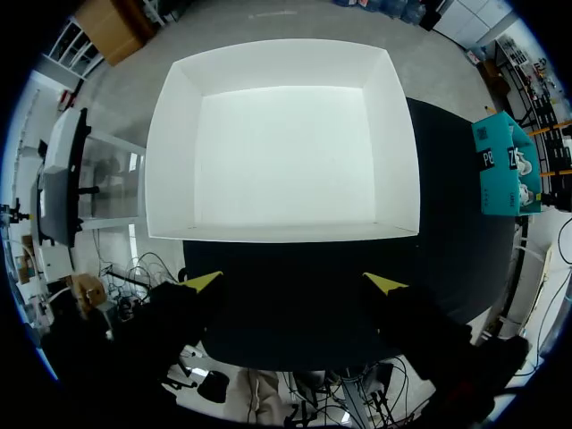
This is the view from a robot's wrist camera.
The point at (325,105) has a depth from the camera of 0.345 m.
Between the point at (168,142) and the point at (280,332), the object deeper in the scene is the point at (280,332).
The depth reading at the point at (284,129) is 0.346 m.
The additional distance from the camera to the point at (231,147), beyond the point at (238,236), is 0.107 m.
